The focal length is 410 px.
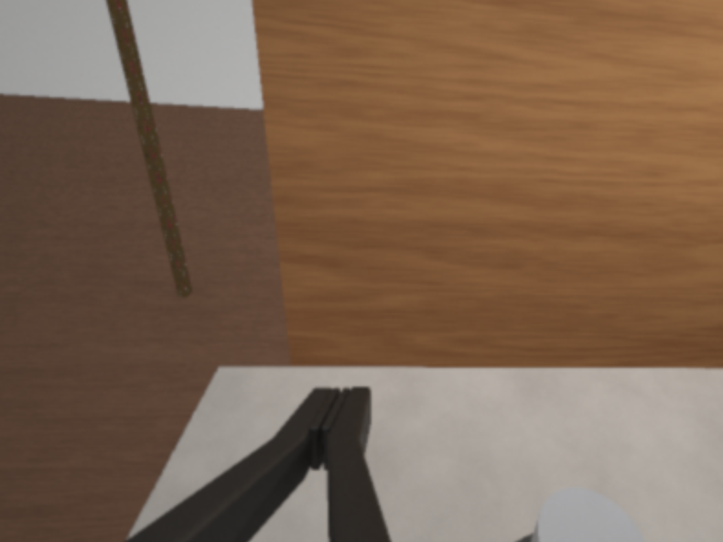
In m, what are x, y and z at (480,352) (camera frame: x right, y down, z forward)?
(0.185, 0.119, 0.604)

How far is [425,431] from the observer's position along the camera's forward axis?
29.8 centimetres

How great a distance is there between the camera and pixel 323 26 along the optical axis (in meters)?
0.388

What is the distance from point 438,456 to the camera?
0.282 m

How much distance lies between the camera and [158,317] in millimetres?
1567

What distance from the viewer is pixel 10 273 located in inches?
71.79

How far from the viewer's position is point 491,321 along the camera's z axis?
1.873ft

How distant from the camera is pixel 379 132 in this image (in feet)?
1.442

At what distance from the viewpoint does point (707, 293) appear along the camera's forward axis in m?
0.510

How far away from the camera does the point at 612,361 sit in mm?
594
